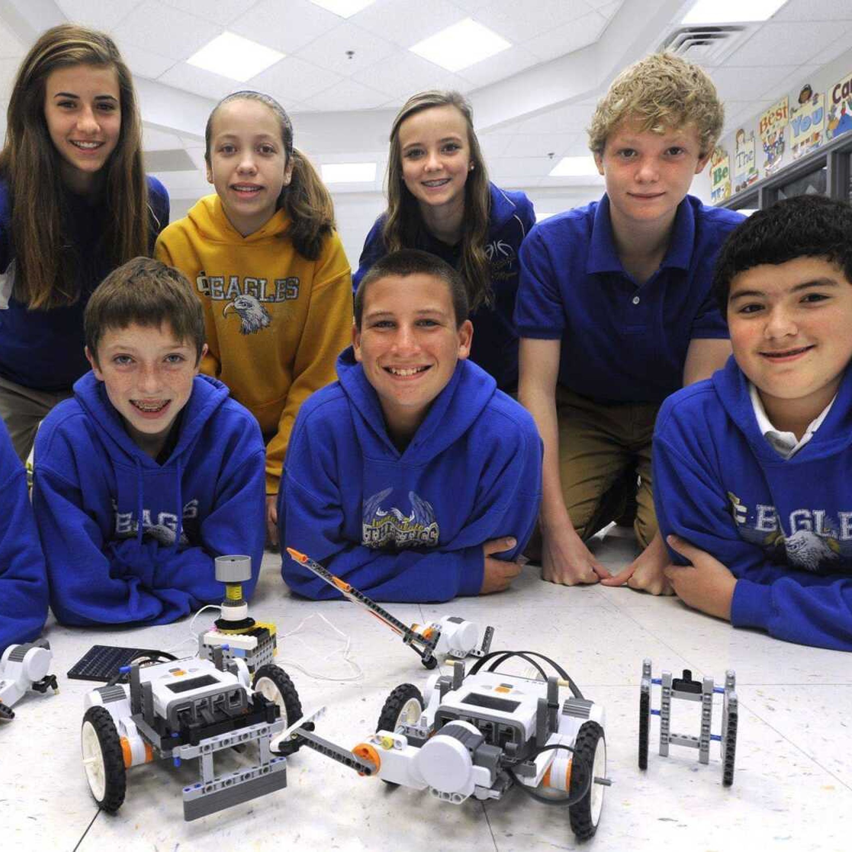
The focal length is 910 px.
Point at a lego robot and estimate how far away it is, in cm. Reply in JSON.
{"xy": [485, 739], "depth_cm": 65.9}
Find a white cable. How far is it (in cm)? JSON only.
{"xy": [329, 655], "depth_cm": 96.6}
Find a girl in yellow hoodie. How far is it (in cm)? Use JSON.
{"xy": [263, 269], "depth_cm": 144.1}
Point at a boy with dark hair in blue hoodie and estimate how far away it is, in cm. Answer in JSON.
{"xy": [144, 464], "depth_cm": 108.4}
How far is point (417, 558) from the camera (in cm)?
115.4
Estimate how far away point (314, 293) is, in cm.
146.3
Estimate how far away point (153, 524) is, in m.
1.105
